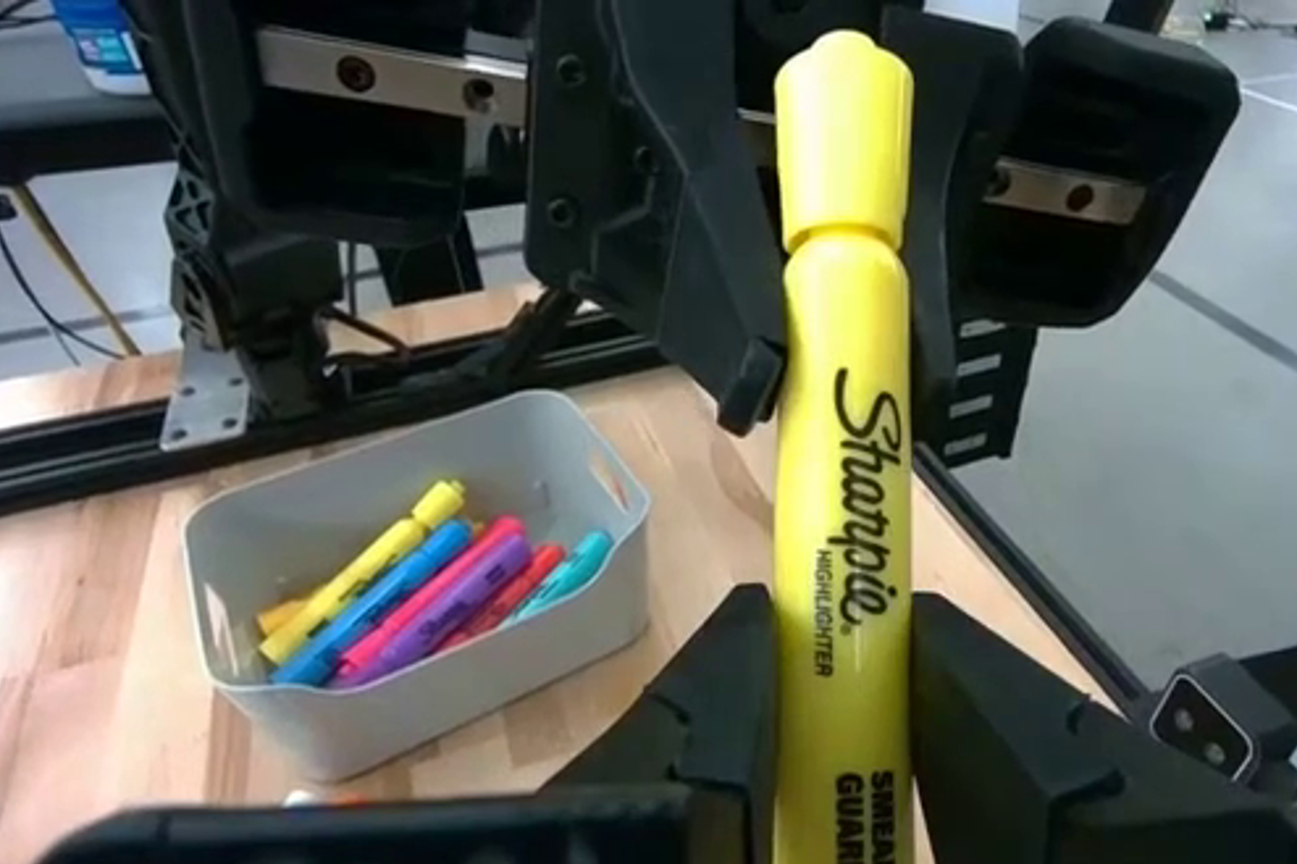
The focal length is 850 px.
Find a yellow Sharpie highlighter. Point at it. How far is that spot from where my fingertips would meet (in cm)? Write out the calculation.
Where the fingertips would meet: pixel (853, 629), depth ≈ 11.0 cm
Yellow Sharpie highlighter: pixel (844, 474), depth ≈ 9.7 cm
Ahead = object depth - fingertip depth = 9.7 - 11.0 = -1.3 cm
Right of the fingertips ≈ -0.2 cm
Down from the fingertips ≈ -2.0 cm
Total distance = √(ahead² + right² + down²) = √((-1.3)² + (-0.2)² + (-2.0)²) = 2.4 cm
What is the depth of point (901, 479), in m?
0.099
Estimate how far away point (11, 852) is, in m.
0.357
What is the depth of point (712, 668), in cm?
8.1
